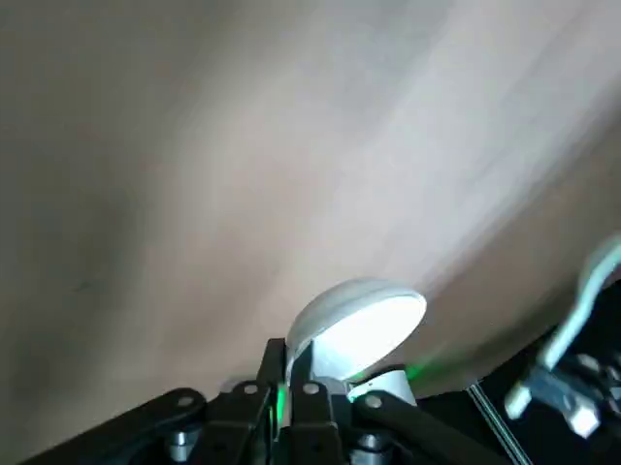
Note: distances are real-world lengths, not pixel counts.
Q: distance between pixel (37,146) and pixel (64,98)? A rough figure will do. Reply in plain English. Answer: The direct distance between pixel (37,146) and pixel (64,98) works out to 4 cm.
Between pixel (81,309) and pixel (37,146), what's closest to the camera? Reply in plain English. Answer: Comparing pixel (81,309) and pixel (37,146), the smaller distance from the camera belongs to pixel (37,146).
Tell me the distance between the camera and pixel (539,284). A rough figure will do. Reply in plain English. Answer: From the viewpoint of this photo, pixel (539,284) is 85 cm away.
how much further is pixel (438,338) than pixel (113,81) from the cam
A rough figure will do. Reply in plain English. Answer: Along the optical axis, pixel (438,338) is offset behind pixel (113,81) by 61 cm.
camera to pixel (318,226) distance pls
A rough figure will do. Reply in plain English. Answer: Relative to the camera, pixel (318,226) sits at a depth of 43 cm.
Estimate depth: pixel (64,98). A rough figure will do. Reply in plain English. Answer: In this image, the depth of pixel (64,98) is roughly 24 cm.
